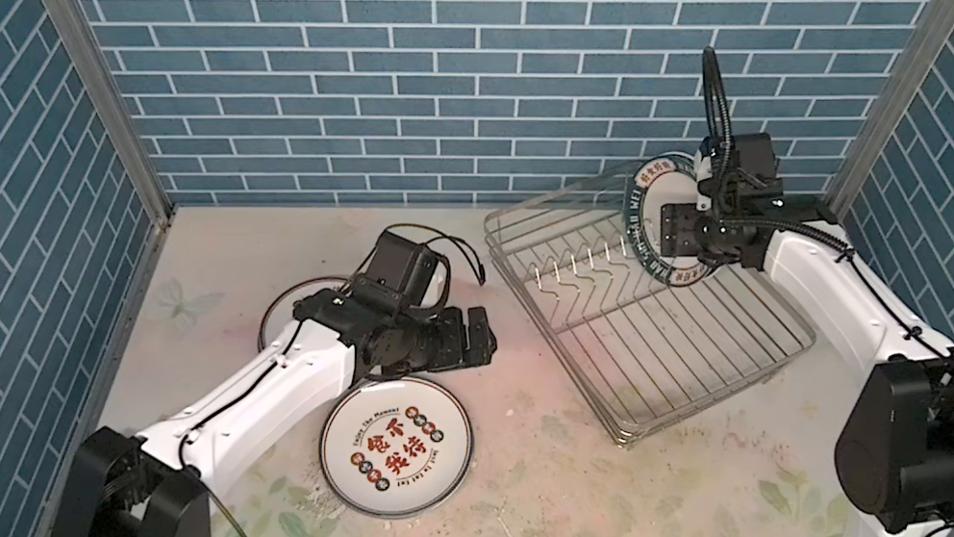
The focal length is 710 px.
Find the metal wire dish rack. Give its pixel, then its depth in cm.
(644, 348), 103.2 cm
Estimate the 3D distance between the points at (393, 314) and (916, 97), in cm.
88.9
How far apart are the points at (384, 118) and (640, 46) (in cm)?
40.8
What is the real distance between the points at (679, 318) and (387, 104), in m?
0.557
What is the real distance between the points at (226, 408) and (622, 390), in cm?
63.1
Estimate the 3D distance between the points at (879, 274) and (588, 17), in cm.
63.7
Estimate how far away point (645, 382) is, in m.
1.003
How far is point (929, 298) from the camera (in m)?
1.022
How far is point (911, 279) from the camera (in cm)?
107.8
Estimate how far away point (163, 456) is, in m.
0.463
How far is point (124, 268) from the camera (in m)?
1.169
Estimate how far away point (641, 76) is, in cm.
106.4
